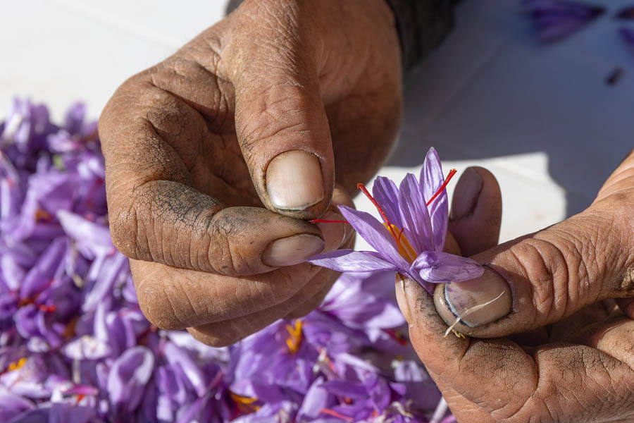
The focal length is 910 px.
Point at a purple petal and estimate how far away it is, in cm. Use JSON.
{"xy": [438, 202], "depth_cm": 23.8}
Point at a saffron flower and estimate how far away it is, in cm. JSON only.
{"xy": [406, 231], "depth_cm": 23.8}
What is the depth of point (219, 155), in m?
0.299
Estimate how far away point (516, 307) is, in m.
0.236
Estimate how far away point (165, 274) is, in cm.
26.8
